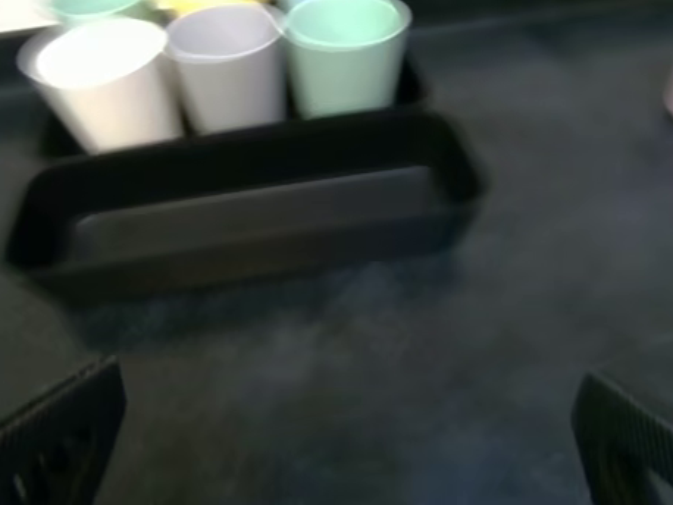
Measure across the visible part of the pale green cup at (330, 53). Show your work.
Real size ≈ 7.2 cm
Edges: (289, 58), (405, 46)
Apparent size = √((405 - 289)² + (58 - 46)²) = 117 px
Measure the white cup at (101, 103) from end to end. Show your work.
Real size ≈ 8.3 cm
Edges: (87, 24), (110, 150)
Apparent size = √((110 - 87)² + (150 - 24)²) = 128 px
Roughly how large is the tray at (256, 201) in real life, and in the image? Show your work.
Real size ≈ 26.1 cm
Edges: (8, 242), (474, 169)
Apparent size = √((474 - 8)² + (242 - 169)²) = 472 px
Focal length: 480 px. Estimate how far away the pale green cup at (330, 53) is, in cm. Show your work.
Depth = focal length × real size / apparent size = 480 × 7.2 / 117 = 29.5 cm
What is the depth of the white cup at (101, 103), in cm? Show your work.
Depth = focal length × real size / apparent size = 480 × 8.3 / 128 = 31.1 cm
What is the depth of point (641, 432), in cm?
6.9
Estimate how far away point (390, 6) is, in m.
0.31
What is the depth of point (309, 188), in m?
0.32
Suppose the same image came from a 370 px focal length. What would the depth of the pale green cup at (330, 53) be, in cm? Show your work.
Depth = focal length × real size / apparent size = 370 × 7.2 / 117 = 22.8 cm
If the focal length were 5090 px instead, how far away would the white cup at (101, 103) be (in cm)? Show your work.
Depth = focal length × real size / apparent size = 5090 × 8.3 / 128 = 330.1 cm
